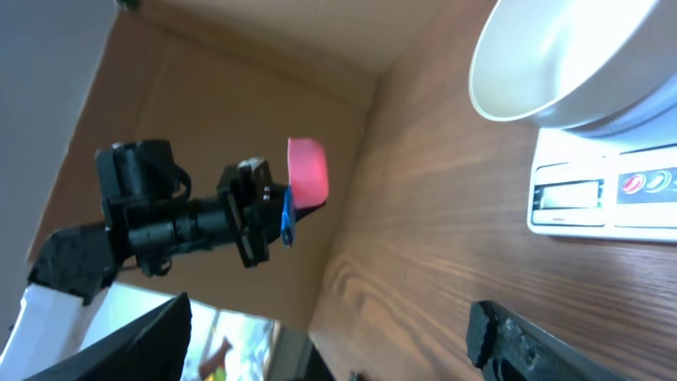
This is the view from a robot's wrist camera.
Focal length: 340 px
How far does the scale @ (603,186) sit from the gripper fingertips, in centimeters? 26.3
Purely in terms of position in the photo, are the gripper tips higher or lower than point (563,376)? higher
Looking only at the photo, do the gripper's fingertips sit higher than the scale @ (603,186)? no
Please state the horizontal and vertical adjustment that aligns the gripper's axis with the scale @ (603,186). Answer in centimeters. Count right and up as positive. 20.3, -3.4
